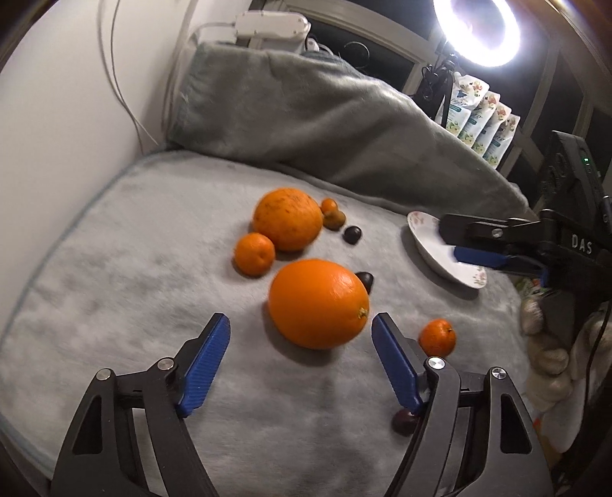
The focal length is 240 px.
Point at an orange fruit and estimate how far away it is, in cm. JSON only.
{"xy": [317, 302], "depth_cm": 14.1}
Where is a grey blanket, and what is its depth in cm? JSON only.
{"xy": [311, 119], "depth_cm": 31.5}
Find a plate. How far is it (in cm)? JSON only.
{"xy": [468, 276], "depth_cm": 32.3}
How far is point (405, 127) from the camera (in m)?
0.33
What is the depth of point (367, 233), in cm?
32.7
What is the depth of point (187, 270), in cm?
18.5
